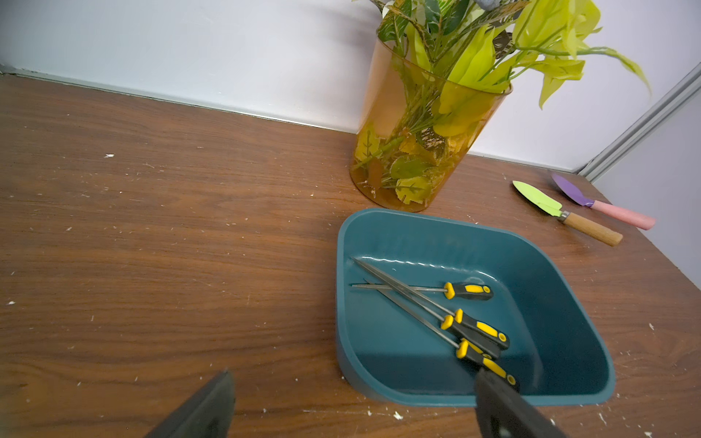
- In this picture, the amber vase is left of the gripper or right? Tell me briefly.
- From what I can see, right.
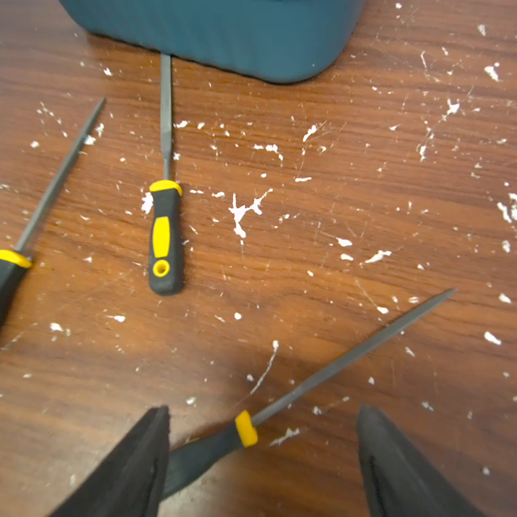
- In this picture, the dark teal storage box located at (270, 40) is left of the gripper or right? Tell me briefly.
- From what I can see, right.
